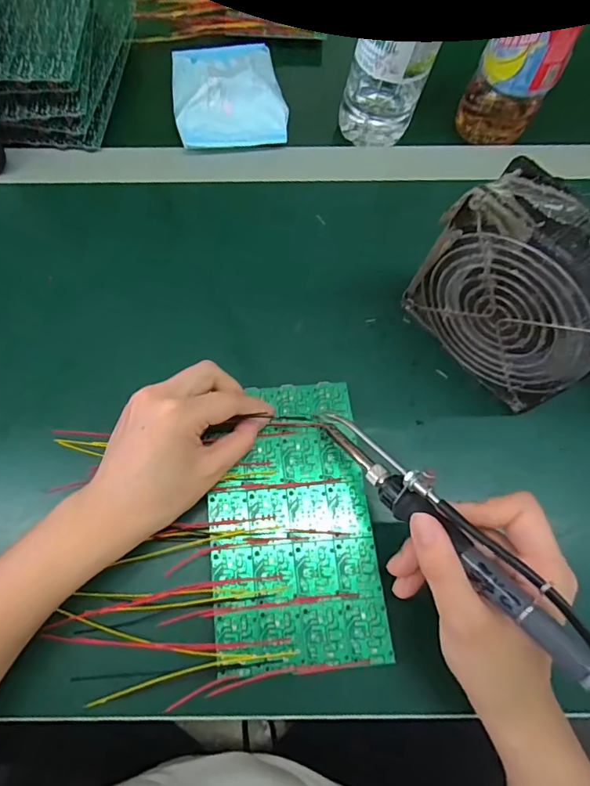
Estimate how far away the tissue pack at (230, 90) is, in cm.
42.4
